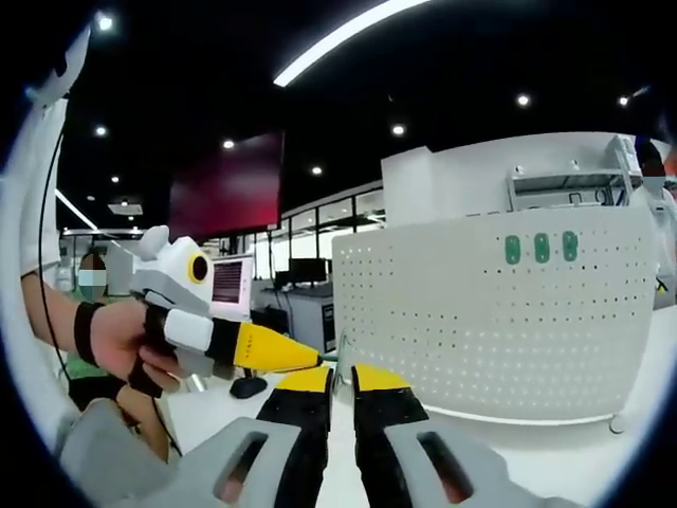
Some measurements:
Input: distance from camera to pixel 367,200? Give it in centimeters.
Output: Approx. 398.3 cm.
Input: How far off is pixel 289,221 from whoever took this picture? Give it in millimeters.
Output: Approx. 5651 mm.
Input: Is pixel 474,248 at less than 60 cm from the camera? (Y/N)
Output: Y.
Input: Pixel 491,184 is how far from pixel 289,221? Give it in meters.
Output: Approx. 4.728 m.
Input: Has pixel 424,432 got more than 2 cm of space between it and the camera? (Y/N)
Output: Y.
